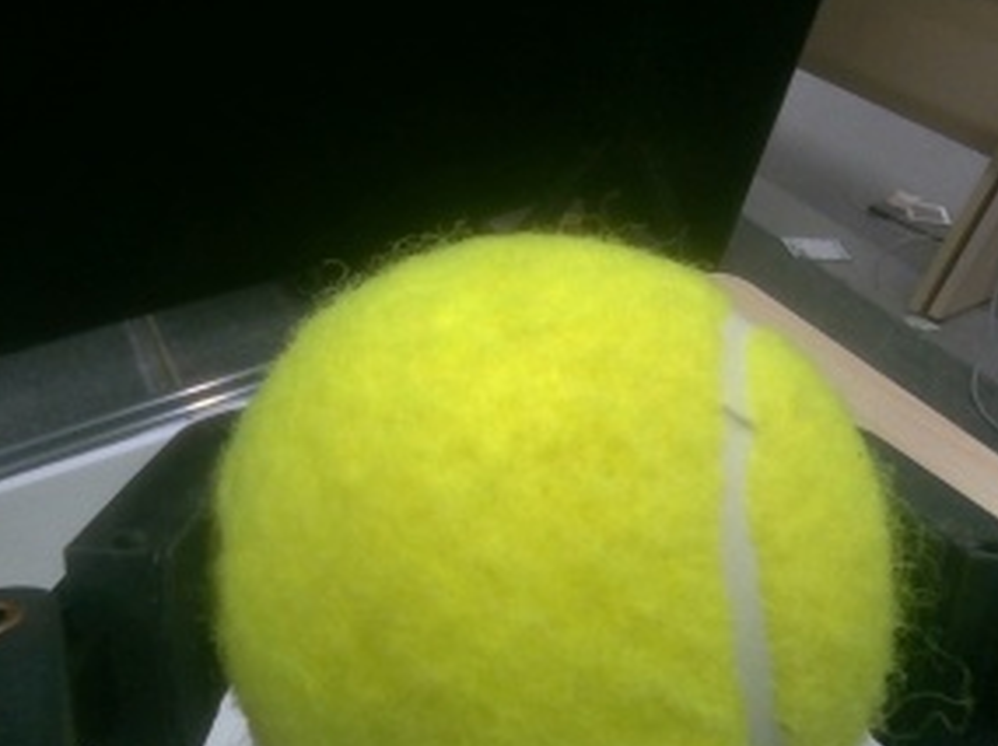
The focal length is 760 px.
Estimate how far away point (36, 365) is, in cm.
128.7
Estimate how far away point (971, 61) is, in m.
1.341
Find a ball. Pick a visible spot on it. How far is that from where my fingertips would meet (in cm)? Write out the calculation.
Where the fingertips would meet: pixel (511, 446), depth ≈ 11.2 cm
Ball: pixel (551, 544), depth ≈ 5.1 cm
Forward = object depth - fingertip depth = 5.1 - 11.2 = -6.1 cm
Right of the fingertips ≈ -0.2 cm
Down from the fingertips ≈ 0.3 cm
Straight-line distance = sqrt(forward^2 + right^2 + down^2) = sqrt((-6.1)^2 + (-0.2)^2 + 0.3^2) = 6.1 cm
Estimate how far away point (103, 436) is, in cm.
119.3
